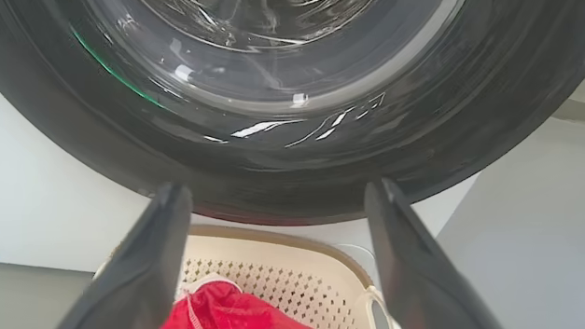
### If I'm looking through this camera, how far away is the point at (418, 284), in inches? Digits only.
3.0

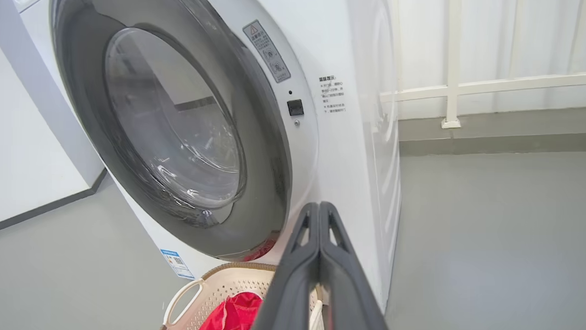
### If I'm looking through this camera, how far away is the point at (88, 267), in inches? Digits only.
40.4

